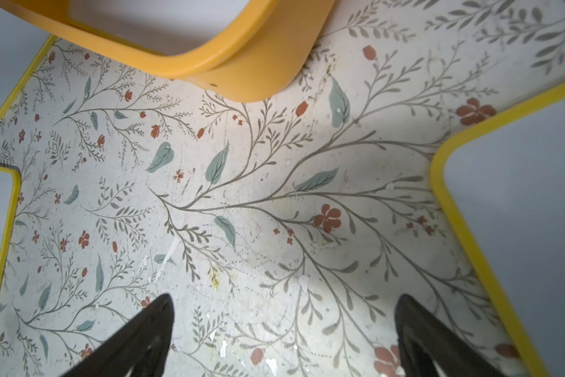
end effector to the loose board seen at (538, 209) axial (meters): 0.024
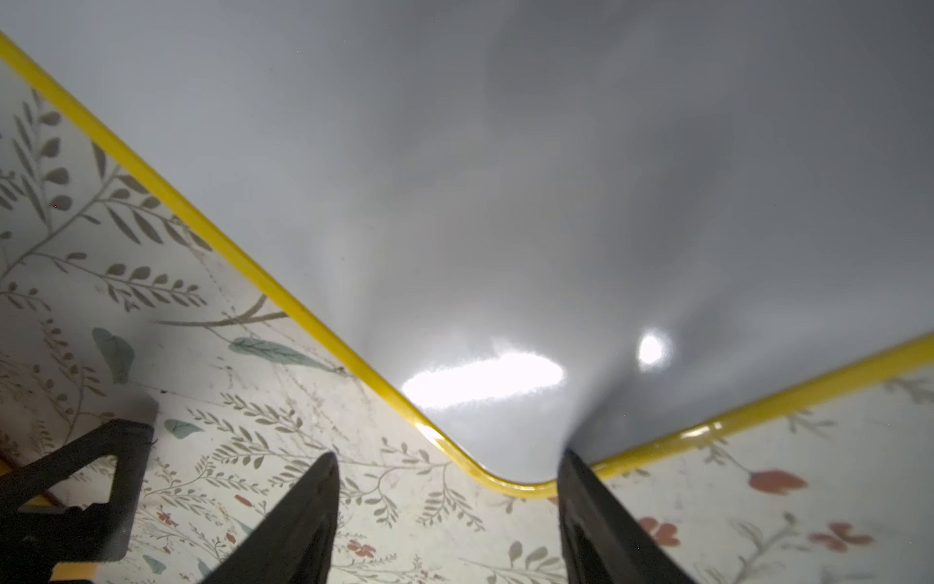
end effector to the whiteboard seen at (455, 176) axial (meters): 0.008
